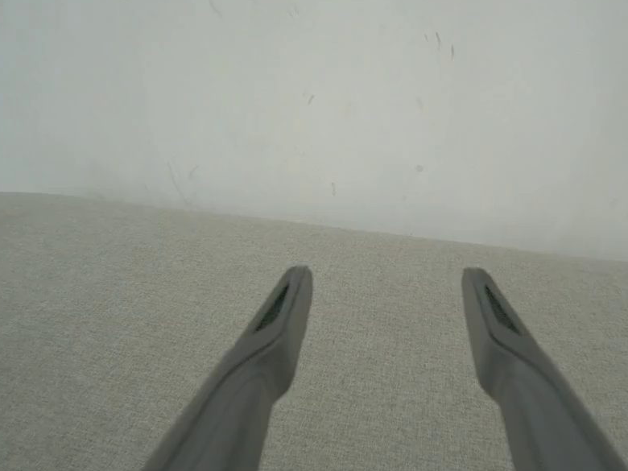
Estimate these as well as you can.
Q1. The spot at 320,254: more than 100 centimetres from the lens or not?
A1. no

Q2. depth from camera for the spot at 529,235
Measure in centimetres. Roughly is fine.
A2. about 53 centimetres

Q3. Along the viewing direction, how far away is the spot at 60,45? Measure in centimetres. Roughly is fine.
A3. about 62 centimetres

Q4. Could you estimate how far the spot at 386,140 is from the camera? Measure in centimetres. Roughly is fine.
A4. about 53 centimetres

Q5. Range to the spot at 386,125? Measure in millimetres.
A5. about 517 millimetres

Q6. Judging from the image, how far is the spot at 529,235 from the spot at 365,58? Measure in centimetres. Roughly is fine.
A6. about 33 centimetres

